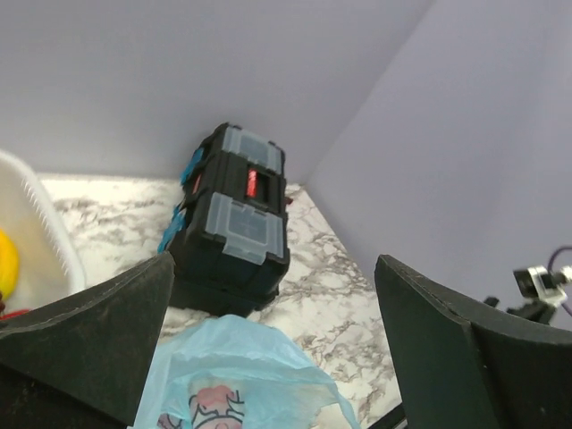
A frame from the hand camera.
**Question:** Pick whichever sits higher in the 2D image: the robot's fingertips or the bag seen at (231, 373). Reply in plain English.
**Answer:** The robot's fingertips are higher in the 2D image.

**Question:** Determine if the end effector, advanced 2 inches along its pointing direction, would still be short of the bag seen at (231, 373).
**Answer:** Yes.

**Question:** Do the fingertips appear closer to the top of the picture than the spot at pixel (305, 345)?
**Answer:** Yes.

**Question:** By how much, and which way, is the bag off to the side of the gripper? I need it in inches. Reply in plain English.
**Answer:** The left/right displacement of the bag relative to the tool tip is 3.0 inches left.

